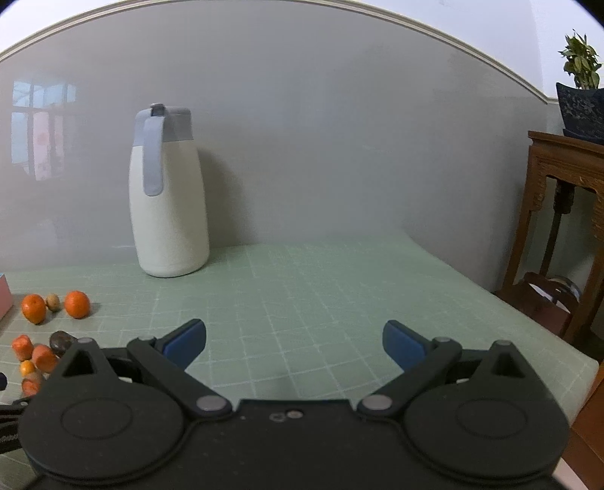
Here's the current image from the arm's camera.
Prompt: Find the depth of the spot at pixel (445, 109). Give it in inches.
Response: It's about 22.1 inches away.

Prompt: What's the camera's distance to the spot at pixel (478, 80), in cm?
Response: Looks like 55.1 centimeters.

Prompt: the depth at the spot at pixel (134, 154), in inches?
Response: It's roughly 13.9 inches from the lens.

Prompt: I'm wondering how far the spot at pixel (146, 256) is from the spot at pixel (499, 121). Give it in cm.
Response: 96.9 centimeters or so.

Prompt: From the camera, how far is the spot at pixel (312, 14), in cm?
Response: Around 41.3 centimeters.

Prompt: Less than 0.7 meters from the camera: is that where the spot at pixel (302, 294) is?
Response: yes

